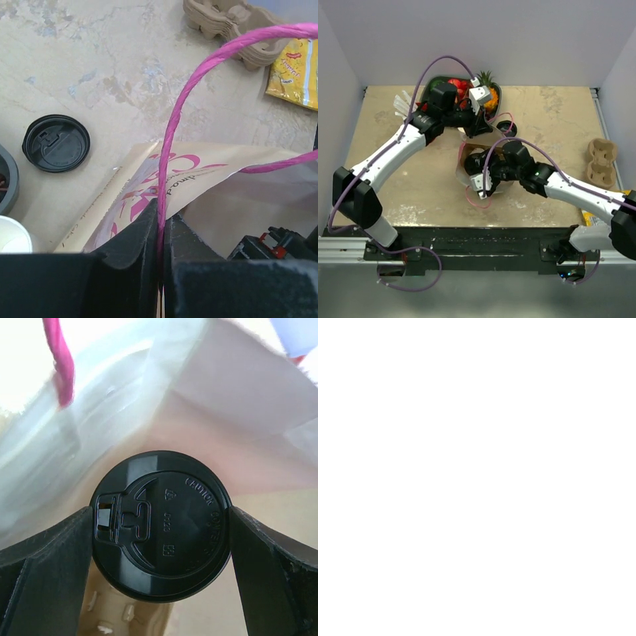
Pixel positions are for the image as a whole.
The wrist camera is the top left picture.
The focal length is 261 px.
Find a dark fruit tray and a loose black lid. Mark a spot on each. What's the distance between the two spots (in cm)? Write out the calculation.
Dark fruit tray: at (7, 174), depth ≈ 35.8 cm
Loose black lid: at (55, 142), depth ≈ 39.6 cm
Offset across the image ≈ 7.0 cm
Depth offset = 39.6 - 35.8 = 3.8 cm
Distance = sqrt(offset across the image^2 + depth offset^2) = sqrt(7.0^2 + 3.8^2) = 8.0 cm
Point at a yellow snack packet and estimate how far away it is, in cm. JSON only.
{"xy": [307, 73], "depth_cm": 53.4}
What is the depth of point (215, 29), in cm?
49.8
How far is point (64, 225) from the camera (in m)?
0.374
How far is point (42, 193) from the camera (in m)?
0.383
